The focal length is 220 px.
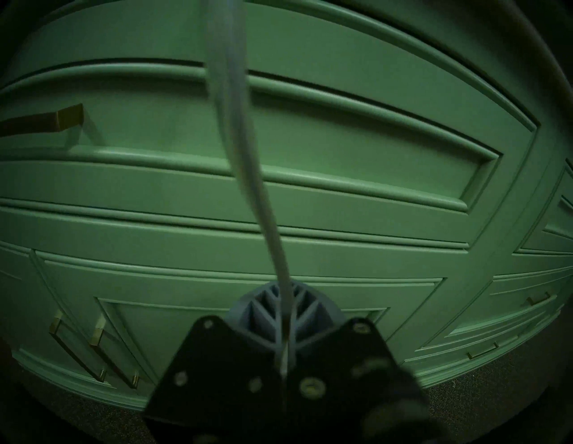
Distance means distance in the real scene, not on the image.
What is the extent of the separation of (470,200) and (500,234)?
8.6 cm

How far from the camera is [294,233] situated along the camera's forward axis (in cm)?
15.3

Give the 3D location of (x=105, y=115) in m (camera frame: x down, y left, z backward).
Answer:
(-0.056, 0.097, -0.099)

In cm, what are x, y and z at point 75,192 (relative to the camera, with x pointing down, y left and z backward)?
(-1.8, 13.2, -11.4)

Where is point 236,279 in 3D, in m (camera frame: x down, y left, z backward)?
(0.049, 0.040, -0.177)

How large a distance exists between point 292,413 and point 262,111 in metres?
0.121

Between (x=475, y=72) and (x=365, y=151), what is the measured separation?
0.283 feet

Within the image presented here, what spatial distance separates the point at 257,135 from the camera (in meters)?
0.117

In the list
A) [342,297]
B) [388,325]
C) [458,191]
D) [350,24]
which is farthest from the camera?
[388,325]

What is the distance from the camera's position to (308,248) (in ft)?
0.535

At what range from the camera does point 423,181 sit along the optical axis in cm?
14.6

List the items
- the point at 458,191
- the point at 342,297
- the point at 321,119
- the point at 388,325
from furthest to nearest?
the point at 388,325
the point at 342,297
the point at 458,191
the point at 321,119

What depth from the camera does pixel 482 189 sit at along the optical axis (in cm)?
15.1

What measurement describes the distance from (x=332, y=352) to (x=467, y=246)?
0.206 meters

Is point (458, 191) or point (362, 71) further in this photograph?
point (458, 191)

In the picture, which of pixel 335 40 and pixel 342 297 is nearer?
pixel 335 40

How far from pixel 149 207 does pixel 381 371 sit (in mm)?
143

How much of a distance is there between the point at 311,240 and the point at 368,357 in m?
0.101

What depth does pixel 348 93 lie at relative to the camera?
0.105 metres

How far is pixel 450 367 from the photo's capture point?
54.0cm

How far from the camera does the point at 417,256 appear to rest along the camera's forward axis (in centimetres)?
18.7

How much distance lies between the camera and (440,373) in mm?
549
